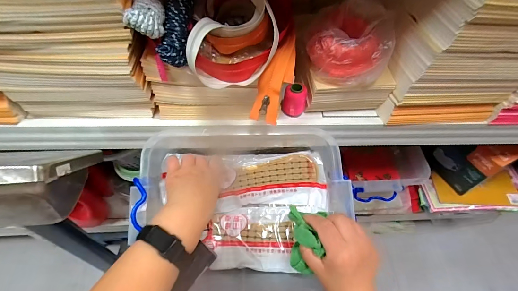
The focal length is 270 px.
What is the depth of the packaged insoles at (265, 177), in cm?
47.5
